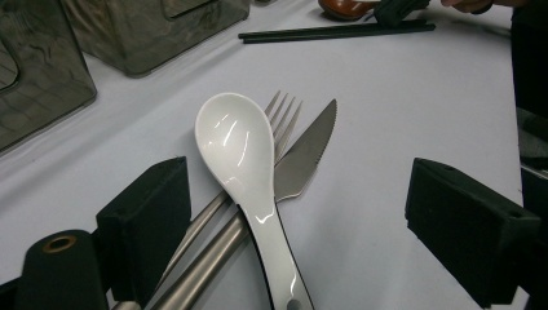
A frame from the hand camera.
Input: At what distance from the camera does the serrated knife at [310, 151] appear?
Output: 176 millimeters, roughly.
Input: How far away from the viewer does the white ceramic spoon at [238, 147] sit?
Output: 152 millimeters.
Input: Pixel [284, 91] vs pixel [241, 97]: is the first one farther from the camera?
Output: yes
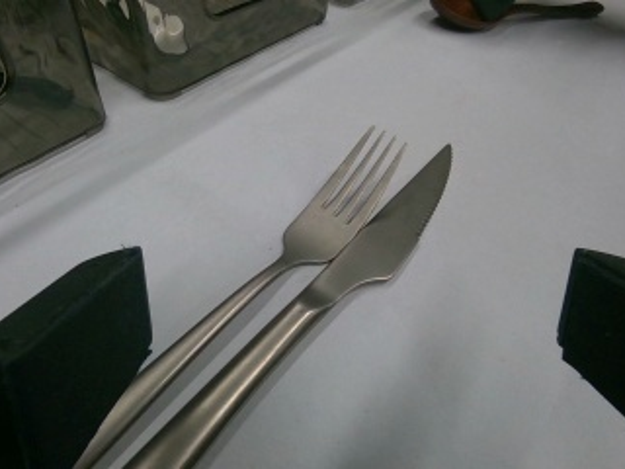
Input: At what distance from the camera does pixel [344, 149] appear?
Output: 203 millimeters, roughly.
Input: How far away from the viewer does the steel table knife at [381, 239] sit?
Output: 166 millimeters.
Input: The steel fork at [333, 210] vs pixel [159, 272]: is the first one farther from the camera?
Output: yes
